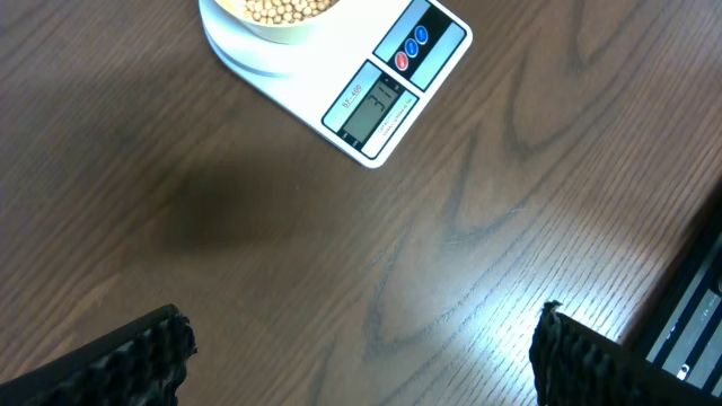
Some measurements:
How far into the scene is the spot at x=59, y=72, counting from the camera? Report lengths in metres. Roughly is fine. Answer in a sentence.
I'd estimate 0.33 meters.
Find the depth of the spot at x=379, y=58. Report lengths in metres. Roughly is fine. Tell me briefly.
Close to 0.31 meters.
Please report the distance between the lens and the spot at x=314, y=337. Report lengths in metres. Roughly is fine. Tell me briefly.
Approximately 0.30 meters.
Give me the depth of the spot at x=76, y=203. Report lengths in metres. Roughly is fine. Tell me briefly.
Approximately 0.32 meters.
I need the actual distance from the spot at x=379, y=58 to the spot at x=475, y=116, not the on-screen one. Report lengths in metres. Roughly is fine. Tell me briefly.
Estimated: 0.10 meters.
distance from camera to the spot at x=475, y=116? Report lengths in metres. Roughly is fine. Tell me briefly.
Roughly 0.32 meters from the viewpoint.
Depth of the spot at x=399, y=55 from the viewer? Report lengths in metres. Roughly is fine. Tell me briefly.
Estimated at 0.31 meters.
